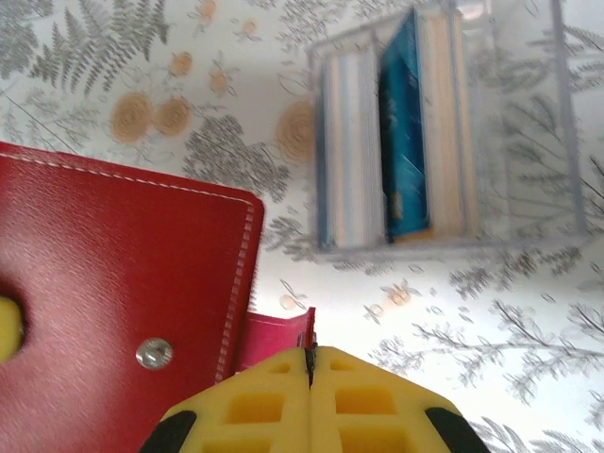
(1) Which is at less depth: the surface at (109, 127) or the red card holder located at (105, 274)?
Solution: The red card holder located at (105, 274)
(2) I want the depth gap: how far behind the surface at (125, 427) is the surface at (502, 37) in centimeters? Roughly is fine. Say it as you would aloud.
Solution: Eight centimetres
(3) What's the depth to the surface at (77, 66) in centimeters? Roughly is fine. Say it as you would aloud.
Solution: Thirty-one centimetres
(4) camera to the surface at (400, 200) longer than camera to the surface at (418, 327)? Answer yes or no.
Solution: No
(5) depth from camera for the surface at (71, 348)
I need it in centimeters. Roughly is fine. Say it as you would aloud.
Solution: Ten centimetres
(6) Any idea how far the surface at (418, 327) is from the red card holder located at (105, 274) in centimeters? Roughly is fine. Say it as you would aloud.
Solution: Fifteen centimetres
